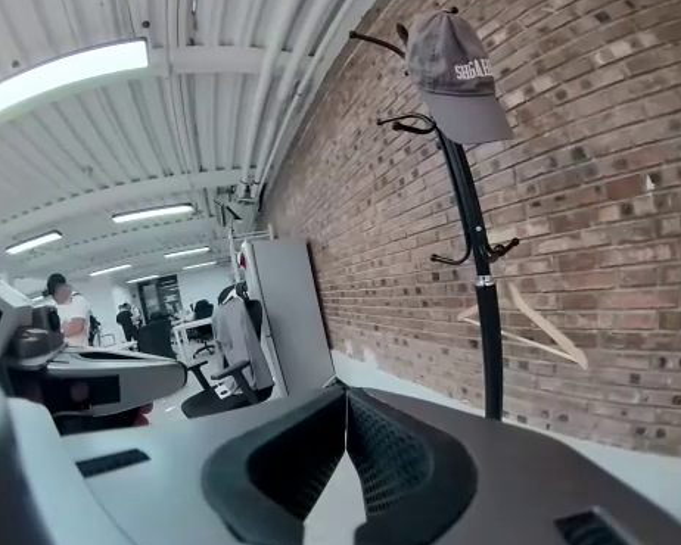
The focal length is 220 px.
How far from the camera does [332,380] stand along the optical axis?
6.767 ft

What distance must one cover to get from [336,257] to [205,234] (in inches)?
148.60

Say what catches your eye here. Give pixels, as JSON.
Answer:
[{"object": "cap", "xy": [456, 75]}]

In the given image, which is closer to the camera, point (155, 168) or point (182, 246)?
point (155, 168)

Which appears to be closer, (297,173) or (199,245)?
(297,173)

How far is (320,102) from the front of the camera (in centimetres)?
157.9

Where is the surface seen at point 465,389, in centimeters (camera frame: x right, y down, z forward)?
(58.1, 54.9, 88.9)

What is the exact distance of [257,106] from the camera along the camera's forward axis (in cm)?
156.7

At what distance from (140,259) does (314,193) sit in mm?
4369

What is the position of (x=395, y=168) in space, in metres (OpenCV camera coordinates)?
(0.279, -0.531, 1.060)

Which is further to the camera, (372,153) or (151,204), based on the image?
(151,204)

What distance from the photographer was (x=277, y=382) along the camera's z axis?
182.3cm

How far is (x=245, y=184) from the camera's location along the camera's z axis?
287.6 cm

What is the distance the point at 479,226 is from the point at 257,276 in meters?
1.760

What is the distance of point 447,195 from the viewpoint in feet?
2.752

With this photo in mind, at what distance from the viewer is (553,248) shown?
52.7 cm

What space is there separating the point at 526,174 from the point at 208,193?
4.341m

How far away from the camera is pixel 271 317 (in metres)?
1.882
